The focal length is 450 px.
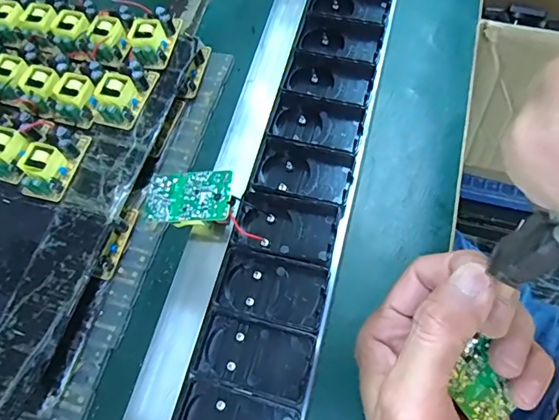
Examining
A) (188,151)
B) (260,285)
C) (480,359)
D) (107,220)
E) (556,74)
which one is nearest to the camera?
(556,74)

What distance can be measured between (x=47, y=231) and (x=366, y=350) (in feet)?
0.902

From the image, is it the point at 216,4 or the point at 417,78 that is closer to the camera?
the point at 417,78

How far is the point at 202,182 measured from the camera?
312mm

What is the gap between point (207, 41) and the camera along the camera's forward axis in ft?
1.554

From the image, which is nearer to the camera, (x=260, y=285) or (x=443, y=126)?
(x=260, y=285)

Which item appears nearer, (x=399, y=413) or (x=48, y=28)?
(x=399, y=413)

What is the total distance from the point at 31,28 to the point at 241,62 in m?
0.204

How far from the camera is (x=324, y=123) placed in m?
0.353

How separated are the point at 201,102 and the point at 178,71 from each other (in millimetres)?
38

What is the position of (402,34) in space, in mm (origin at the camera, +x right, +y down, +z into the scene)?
(125, -178, 452)

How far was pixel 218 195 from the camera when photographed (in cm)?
30.4

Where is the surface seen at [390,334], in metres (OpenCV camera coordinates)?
(0.053, 0.060, 0.215)

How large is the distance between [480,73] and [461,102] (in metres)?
0.148

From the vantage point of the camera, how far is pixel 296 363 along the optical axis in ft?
0.954

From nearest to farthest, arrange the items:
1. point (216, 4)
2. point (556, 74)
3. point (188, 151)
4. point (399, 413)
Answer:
point (556, 74)
point (399, 413)
point (188, 151)
point (216, 4)

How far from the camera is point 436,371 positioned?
0.554 feet

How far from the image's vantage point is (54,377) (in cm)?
34.2

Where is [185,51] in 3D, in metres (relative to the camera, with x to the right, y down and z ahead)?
(-0.088, -0.150, 0.423)

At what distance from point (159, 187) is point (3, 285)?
0.150 m

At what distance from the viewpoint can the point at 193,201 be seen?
1.008ft

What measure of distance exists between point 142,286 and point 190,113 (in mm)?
170

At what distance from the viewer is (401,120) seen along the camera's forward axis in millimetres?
422
